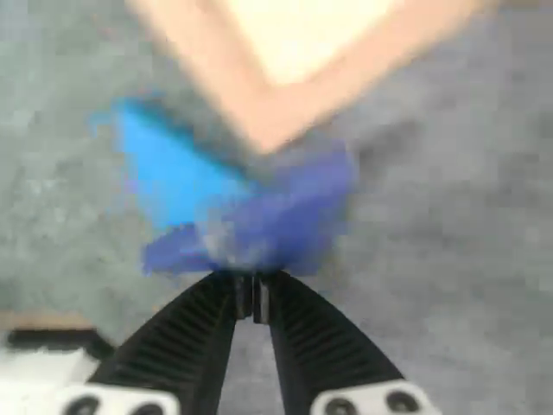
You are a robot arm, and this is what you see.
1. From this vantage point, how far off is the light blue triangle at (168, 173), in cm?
11 cm
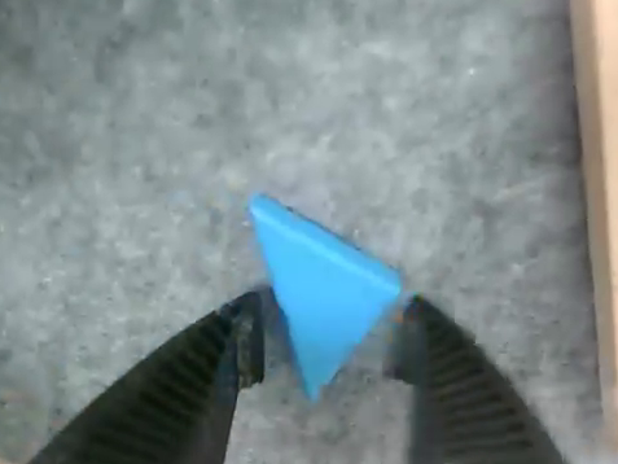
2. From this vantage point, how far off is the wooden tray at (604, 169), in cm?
11 cm
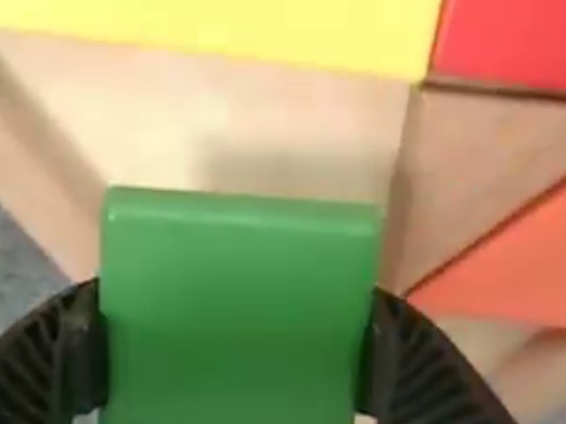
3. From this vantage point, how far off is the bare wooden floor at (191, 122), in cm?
13 cm
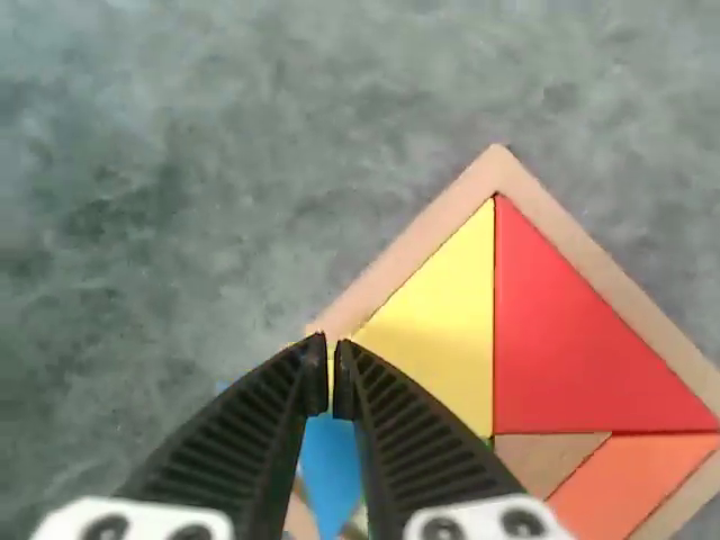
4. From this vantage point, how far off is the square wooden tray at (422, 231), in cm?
15 cm
